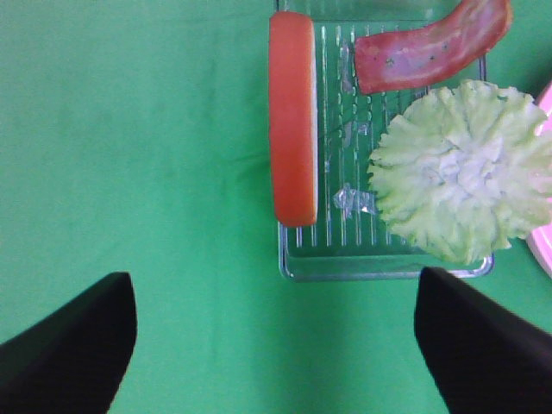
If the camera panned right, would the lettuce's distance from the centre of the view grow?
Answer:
No.
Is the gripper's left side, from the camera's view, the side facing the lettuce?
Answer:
No.
